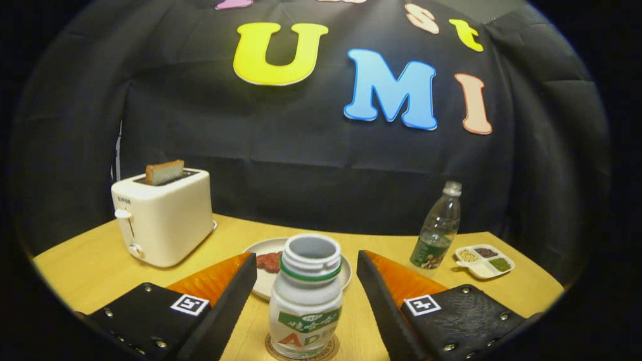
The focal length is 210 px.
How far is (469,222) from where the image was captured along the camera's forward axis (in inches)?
26.93

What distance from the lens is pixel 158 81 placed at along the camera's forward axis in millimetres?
491

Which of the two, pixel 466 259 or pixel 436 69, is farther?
pixel 436 69

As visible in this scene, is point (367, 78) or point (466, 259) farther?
point (367, 78)

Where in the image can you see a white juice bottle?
[306, 299]

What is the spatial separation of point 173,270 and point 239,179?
1.222ft

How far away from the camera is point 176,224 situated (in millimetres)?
291

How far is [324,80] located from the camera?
553mm

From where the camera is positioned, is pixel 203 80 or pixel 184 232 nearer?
pixel 184 232

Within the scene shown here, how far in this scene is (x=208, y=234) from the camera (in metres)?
0.412

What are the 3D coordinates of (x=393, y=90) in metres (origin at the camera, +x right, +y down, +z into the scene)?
(0.235, -0.324, 0.576)

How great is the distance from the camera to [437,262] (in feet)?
0.862

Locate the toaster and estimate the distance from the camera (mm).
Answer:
(162, 216), 257 mm

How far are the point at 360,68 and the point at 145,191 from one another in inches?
26.20

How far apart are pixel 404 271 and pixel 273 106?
572 millimetres

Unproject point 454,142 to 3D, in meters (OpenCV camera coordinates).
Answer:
(0.477, -0.151, 0.618)

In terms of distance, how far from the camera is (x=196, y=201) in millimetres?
363

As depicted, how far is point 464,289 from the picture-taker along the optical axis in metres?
0.072

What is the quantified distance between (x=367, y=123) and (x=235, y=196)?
472 mm
